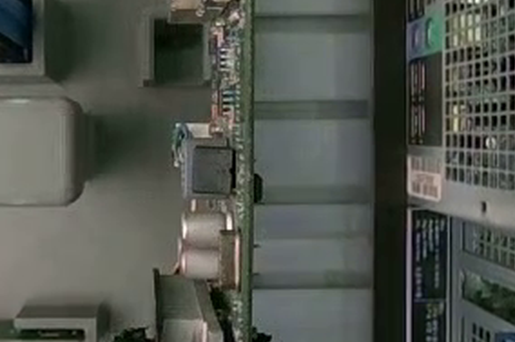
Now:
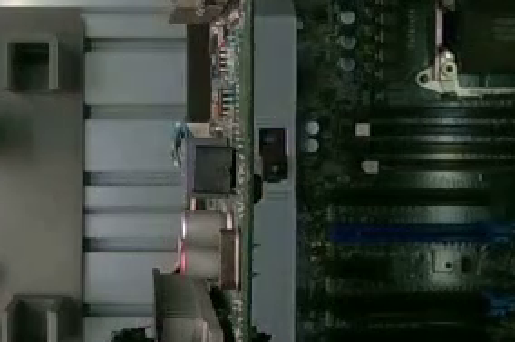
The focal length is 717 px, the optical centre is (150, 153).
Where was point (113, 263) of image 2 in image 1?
[270, 305]
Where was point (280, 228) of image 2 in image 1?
out of view
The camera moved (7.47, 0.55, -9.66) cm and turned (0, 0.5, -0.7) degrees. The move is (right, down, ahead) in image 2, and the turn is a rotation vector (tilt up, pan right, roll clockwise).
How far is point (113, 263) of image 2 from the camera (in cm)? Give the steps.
In image 1: (270, 305)
Lens distortion: small
Without the rotation = (270, 305) rotated by (0, -0.5, 0.7) degrees = (262, 306)
Parallax in x = 262 − 113 = 149 px
Pixels from centre = 262 − 150 = 112 px
Depth = (focal length × move right − pixels from centre × move ahead) ÷ parallax = (717 × 7.47 − 112 × (-9.66)) ÷ 149 = (5355.99 − (-1081.92)) ÷ 149 = 6437.91 ÷ 149 = 43.2 cm
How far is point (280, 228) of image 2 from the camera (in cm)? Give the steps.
In image 1: out of view, so can't triangulate
Estimated depth ≈ 25.8 cm
